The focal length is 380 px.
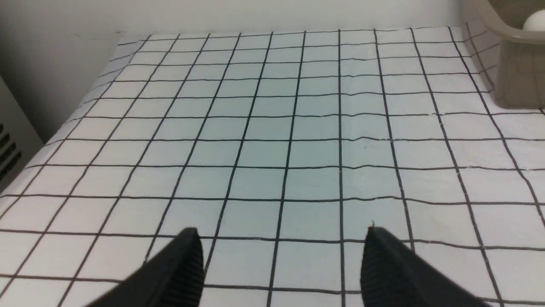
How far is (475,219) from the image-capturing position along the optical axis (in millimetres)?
285

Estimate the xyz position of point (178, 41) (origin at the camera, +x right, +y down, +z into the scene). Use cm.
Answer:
(-14.1, -17.3, 57.0)

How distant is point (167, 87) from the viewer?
1.544 ft

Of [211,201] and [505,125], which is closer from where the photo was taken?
[211,201]

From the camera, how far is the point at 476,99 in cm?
39.8

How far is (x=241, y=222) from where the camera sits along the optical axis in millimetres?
302

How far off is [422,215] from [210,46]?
38.4 centimetres

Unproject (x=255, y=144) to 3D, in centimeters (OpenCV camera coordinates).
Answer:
(-1.8, -1.4, 37.4)

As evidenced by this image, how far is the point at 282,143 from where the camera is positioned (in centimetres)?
37.1

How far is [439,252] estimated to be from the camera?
0.266m

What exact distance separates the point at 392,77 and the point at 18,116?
0.531 metres

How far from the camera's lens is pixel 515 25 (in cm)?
48.3

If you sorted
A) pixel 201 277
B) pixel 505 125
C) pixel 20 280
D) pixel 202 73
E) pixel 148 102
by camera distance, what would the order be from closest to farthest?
pixel 201 277
pixel 20 280
pixel 505 125
pixel 148 102
pixel 202 73

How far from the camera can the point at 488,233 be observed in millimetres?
275

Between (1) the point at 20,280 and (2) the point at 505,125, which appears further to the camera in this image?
(2) the point at 505,125

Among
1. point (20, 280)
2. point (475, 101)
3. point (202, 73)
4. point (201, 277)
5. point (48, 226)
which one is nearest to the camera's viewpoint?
point (201, 277)

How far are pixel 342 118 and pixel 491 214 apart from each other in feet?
0.535

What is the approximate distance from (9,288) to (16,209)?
0.273 ft

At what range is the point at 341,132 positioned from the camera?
0.377 metres

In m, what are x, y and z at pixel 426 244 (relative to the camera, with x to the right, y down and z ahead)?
(0.107, 0.060, 0.272)

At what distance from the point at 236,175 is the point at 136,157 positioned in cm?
10.5

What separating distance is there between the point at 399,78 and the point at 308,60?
11.7 centimetres

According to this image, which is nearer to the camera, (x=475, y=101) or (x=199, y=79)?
(x=475, y=101)
